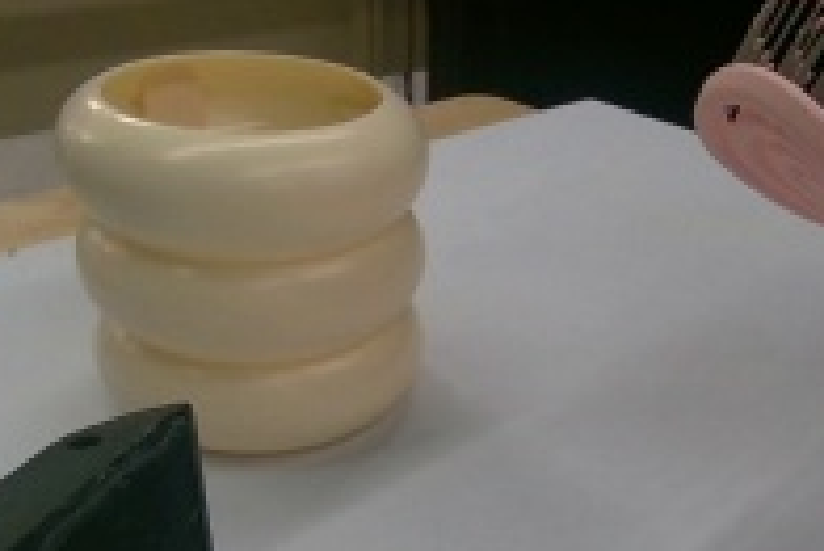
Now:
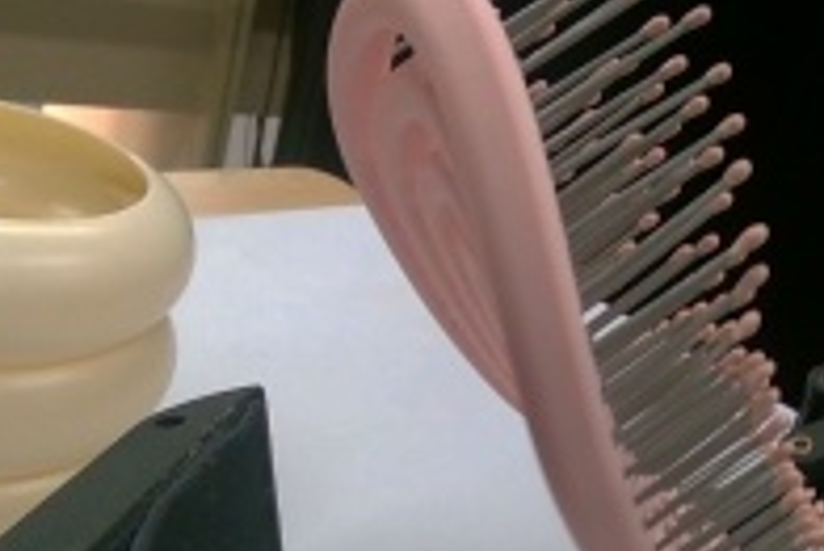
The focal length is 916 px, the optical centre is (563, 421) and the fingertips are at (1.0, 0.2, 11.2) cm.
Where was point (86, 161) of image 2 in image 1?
[324, 90]
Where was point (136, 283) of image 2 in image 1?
[392, 173]
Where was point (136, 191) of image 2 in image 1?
[371, 102]
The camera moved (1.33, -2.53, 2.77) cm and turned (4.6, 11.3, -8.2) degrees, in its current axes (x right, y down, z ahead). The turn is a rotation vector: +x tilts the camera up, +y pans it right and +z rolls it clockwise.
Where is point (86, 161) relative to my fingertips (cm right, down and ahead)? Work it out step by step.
In image 1: (324, 90)
Lens distortion: small
Without the rotation = (324, 90) rotated by (-4.6, -11.3, 8.2) degrees = (177, 107)
Disparity in x = 177 - 86 = 91 px
Pixels from centre = 177 - 563 = -386 px
Depth = (focal length * move right - pixels from centre * move ahead) / disparity = (916 * 1.33 - (-386) * 2.77) / 91 = (1218.28 - (-1069.22)) / 91 = 2287.5 / 91 = 25.1 cm
Right of the camera = (x - centre x) * depth / focal length = (86 - 563) * 25.1 / 916 = -13.1 cm
Down from the camera = (y - centre y) * depth / focal length = (161 - 421) * 25.1 / 916 = -7.1 cm
Offset = (right, down, depth) - fingertips = (-13.1, -7.1, 25.1) - (1.0, 0.2, 11.2) = (-14.1, -7.3, 13.9) cm
Between the fingers? no
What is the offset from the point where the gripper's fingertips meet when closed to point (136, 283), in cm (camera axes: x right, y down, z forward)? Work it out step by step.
In image 1: (392, 173)
Lens distortion: small
Without the rotation = (392, 173) rotated by (-4.6, -11.3, 8.2) degrees = (236, 204)
Disparity in x = 236 - 136 = 100 px
Pixels from centre = 236 - 563 = -327 px
Depth = (focal length * move right - pixels from centre * move ahead) / disparity = (916 * 1.33 - (-327) * 2.77) / 100 = (1218.28 - (-905.79)) / 100 = 2124.07 / 100 = 21.2 cm
Right of the camera = (x - centre x) * depth / focal length = (136 - 563) * 21.2 / 916 = -9.9 cm
Down from the camera = (y - centre y) * depth / focal length = (283 - 421) * 21.2 / 916 = -3.2 cm
Offset = (right, down, depth) - fingertips = (-9.9, -3.2, 21.2) - (1.0, 0.2, 11.2) = (-10.9, -3.4, 10.0) cm
Between the fingers? no
